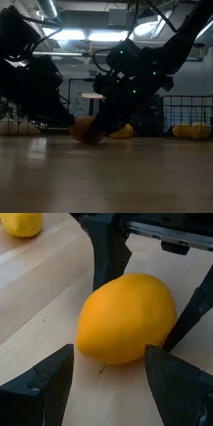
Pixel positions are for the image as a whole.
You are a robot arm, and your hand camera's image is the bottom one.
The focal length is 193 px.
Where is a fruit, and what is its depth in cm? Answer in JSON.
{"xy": [126, 319], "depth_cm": 11.0}
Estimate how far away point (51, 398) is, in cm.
6.9
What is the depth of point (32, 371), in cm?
7.2
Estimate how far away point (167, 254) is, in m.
0.242
